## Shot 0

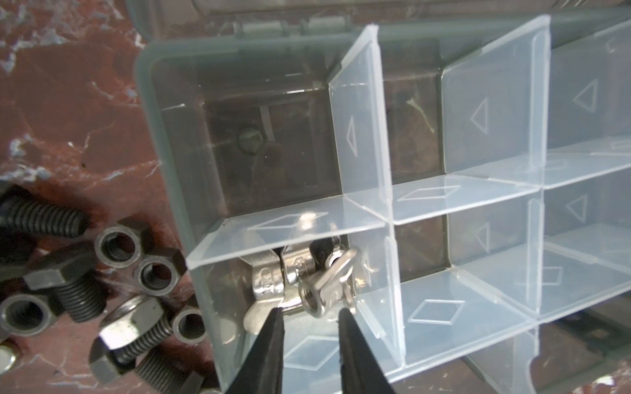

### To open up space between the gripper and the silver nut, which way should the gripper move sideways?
right

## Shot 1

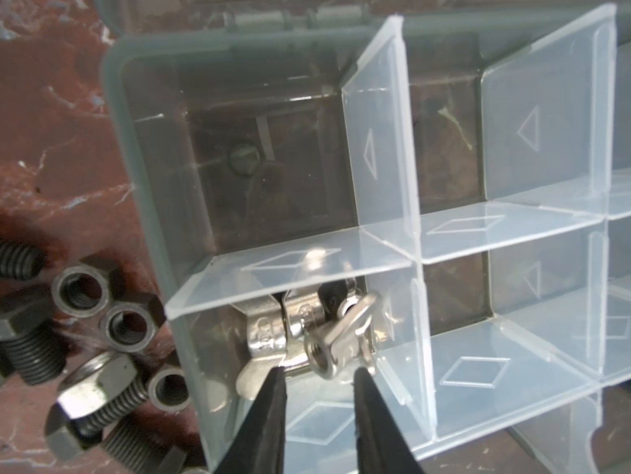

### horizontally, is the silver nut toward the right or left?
left

